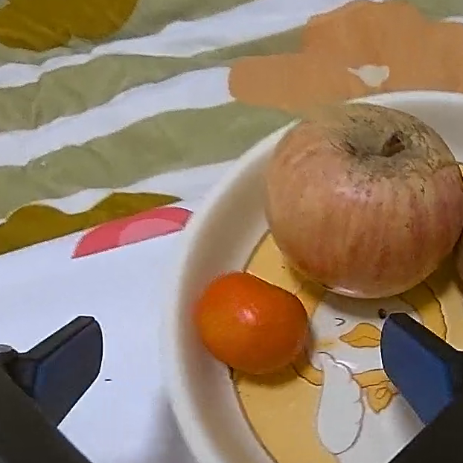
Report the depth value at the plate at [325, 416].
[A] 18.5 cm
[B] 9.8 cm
A
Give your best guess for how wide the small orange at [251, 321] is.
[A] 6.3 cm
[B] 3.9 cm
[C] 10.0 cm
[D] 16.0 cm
B
